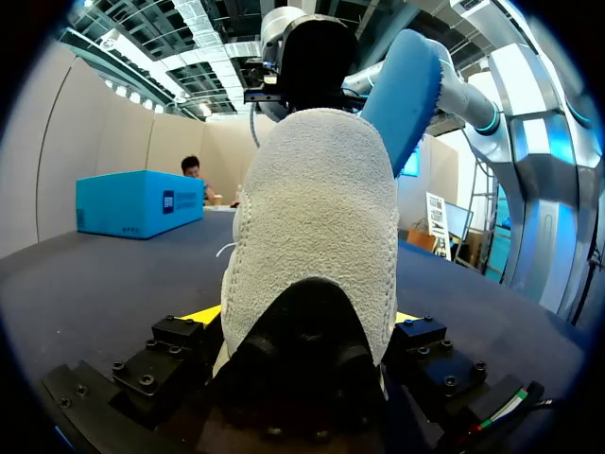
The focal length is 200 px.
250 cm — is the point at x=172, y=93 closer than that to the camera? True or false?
false
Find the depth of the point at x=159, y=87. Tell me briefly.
About 314 cm from the camera.
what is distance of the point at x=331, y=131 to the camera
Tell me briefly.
That's 7 cm.
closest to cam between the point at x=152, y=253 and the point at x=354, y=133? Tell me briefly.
I'd say the point at x=354, y=133.
